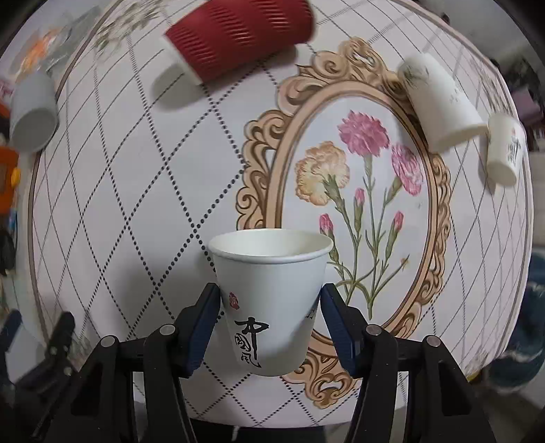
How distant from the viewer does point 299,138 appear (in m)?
0.164

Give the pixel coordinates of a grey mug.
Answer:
(32, 111)

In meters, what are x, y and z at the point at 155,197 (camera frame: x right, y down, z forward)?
(-0.097, -0.021, 0.160)

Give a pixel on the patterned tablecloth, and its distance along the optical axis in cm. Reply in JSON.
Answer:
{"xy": [139, 212], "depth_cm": 15.9}

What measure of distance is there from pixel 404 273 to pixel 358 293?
51 mm

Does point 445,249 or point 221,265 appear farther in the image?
point 445,249

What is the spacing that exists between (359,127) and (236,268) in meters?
0.158

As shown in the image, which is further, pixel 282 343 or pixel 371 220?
pixel 371 220

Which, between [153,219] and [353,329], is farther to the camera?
[153,219]

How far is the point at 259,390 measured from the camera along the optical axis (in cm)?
16.3

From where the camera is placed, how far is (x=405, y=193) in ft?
0.553

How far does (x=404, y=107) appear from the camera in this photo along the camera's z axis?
168 millimetres

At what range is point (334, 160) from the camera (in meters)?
0.165

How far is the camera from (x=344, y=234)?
0.166 meters

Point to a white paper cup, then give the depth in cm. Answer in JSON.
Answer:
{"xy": [267, 292], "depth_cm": 9.6}

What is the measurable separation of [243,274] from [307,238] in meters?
0.056

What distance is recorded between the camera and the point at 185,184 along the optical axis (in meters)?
0.161

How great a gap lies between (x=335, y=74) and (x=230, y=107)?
0.346ft

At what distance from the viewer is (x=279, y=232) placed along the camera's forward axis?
145 millimetres

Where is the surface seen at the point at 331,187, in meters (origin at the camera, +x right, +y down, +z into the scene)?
(0.047, -0.027, 0.165)

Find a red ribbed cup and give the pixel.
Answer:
(236, 33)
